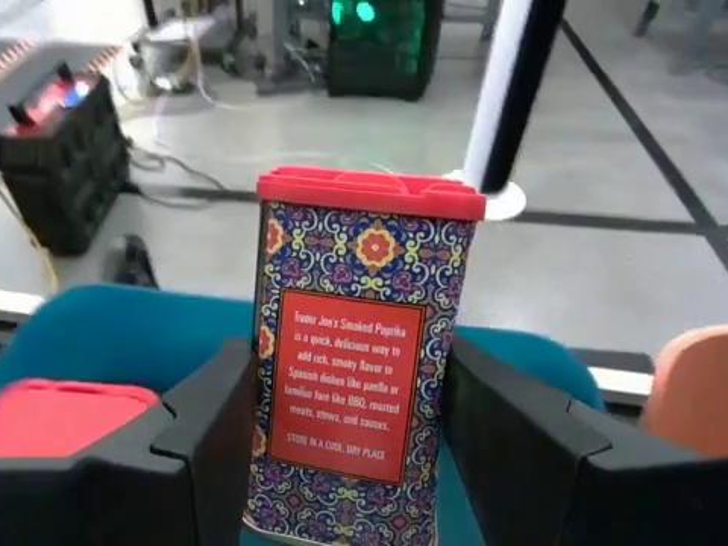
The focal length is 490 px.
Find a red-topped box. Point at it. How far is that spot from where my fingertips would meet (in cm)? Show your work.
Where the fingertips would meet: pixel (345, 363), depth ≈ 11.0 cm
Red-topped box: pixel (367, 232), depth ≈ 9.3 cm
Forward = object depth - fingertip depth = 9.3 - 11.0 = -1.7 cm
Right of the fingertips ≈ 0.3 cm
Down from the fingertips ≈ -2.8 cm
Distance = √(forward² + right² + down²) = √((-1.7)² + 0.3² + (-2.8)²) = 3.3 cm
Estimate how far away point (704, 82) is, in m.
2.527
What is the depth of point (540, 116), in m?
2.265
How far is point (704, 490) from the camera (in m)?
0.042
